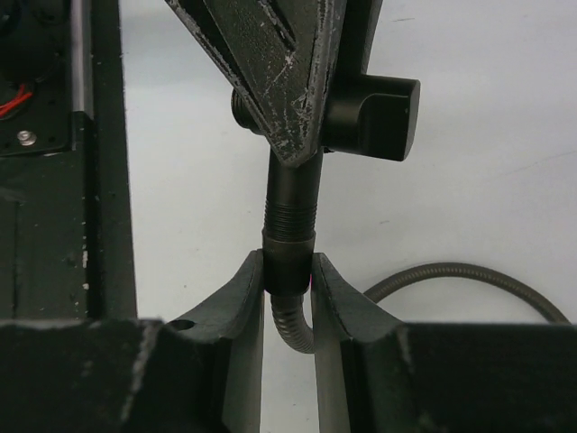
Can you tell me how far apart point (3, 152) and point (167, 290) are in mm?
209

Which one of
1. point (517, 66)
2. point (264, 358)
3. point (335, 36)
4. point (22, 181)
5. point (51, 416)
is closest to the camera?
point (51, 416)

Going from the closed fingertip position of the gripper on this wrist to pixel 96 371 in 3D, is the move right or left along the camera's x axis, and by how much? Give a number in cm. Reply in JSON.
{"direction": "left", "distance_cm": 1.7}

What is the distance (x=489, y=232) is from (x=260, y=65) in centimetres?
32.1

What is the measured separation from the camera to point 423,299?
0.327 meters

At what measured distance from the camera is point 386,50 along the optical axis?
1.300 feet

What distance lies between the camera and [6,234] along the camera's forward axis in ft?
1.045

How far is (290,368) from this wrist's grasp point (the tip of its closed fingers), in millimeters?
193

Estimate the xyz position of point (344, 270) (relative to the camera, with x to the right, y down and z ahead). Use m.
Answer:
(0.049, 0.048, 0.330)

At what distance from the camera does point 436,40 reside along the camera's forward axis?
403mm

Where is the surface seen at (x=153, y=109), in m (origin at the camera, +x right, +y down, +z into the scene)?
(-0.144, -0.114, 0.364)

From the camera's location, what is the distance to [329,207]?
1.132 feet

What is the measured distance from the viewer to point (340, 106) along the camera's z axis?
11.5cm

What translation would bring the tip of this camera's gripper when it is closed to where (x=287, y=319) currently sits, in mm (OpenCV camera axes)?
(-1, 26, 0)

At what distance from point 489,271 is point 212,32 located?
324mm

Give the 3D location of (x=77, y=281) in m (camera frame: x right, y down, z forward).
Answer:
(-0.193, 0.056, 0.314)

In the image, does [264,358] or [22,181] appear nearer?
[264,358]

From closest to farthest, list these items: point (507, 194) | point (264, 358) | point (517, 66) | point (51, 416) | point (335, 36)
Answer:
1. point (51, 416)
2. point (335, 36)
3. point (264, 358)
4. point (507, 194)
5. point (517, 66)

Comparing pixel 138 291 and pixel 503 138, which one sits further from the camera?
pixel 503 138

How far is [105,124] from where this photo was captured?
35.9cm

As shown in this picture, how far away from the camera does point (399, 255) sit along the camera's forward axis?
337 mm

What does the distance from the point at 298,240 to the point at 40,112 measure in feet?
1.134

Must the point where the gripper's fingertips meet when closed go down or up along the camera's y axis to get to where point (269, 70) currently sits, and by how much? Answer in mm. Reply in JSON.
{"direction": "up", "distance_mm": 62}

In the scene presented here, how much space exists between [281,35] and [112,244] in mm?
290

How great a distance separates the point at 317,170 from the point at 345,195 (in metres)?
0.217

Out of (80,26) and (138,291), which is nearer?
(138,291)

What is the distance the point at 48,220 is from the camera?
32.4 centimetres
